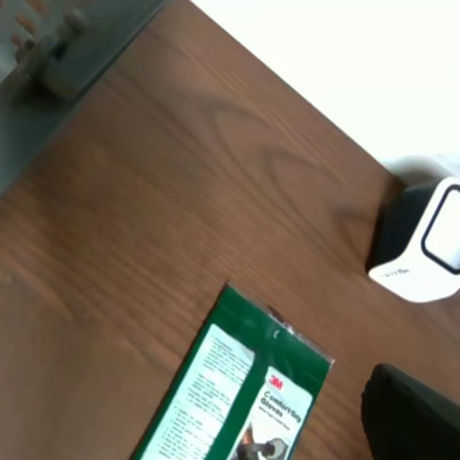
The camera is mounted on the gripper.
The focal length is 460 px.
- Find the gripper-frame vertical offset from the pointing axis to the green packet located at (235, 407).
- down 24.8 cm
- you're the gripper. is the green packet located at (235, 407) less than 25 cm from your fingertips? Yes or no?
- no
